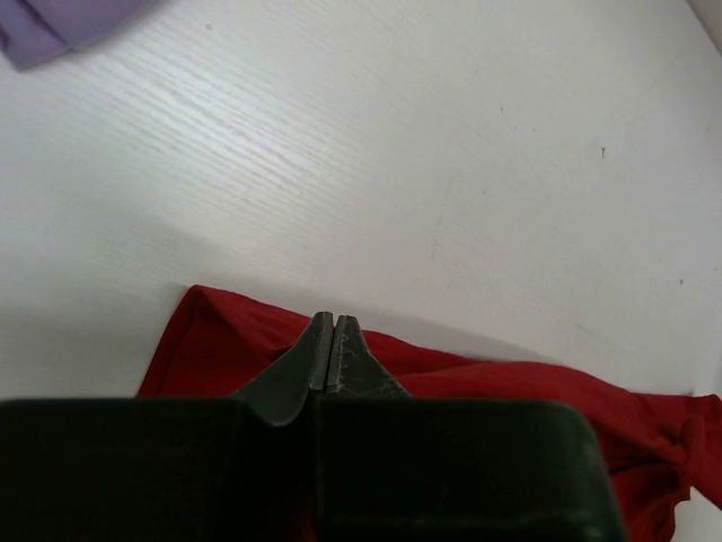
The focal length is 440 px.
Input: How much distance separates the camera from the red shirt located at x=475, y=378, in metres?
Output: 0.319 m.
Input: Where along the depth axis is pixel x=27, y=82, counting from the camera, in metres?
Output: 0.190 m.
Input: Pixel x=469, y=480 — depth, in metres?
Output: 0.030 m.
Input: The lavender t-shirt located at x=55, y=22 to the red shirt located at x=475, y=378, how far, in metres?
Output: 0.311 m.
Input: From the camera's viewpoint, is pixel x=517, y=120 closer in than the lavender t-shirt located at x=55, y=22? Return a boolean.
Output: False
